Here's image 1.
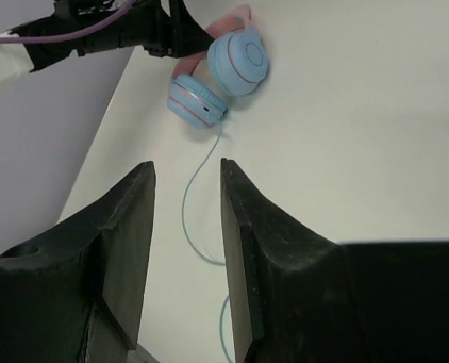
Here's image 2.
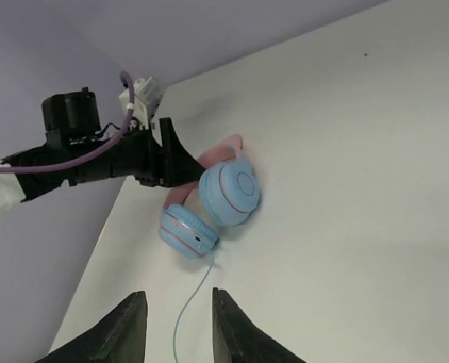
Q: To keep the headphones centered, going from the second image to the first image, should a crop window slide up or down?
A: Up
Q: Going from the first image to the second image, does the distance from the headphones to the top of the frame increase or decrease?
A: Increase
